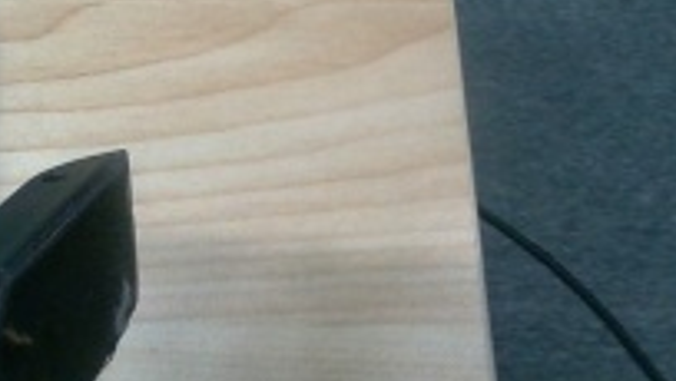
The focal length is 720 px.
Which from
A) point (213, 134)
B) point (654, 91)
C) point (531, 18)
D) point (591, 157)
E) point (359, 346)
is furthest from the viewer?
point (531, 18)

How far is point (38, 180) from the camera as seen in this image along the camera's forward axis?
8.5 cm

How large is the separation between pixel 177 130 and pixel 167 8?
0.132 ft

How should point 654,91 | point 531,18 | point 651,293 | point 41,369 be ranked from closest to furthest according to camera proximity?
point 41,369
point 651,293
point 654,91
point 531,18

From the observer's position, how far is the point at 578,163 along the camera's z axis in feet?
3.042

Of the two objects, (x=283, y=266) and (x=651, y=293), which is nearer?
(x=283, y=266)

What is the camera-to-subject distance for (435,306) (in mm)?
131

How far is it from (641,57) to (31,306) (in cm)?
109.4

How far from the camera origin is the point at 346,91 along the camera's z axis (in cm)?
16.1

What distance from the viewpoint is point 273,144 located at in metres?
0.153

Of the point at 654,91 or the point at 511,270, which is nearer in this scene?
the point at 511,270

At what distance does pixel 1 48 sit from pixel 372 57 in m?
0.089

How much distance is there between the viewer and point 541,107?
0.984m

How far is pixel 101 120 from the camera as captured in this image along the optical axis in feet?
0.517

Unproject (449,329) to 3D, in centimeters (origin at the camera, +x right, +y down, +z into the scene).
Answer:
(2.0, 2.5, 12.8)

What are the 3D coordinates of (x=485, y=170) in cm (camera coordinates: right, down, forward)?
(19.0, -2.6, 92.6)

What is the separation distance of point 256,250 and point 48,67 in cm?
7.2

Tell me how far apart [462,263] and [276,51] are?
0.068 meters

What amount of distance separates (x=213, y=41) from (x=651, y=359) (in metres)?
0.744

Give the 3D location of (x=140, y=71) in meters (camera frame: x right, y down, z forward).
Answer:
(-0.045, -0.028, 0.166)

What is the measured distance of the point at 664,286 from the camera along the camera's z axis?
0.830 metres

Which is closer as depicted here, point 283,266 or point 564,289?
point 283,266

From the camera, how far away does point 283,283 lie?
13.4 centimetres
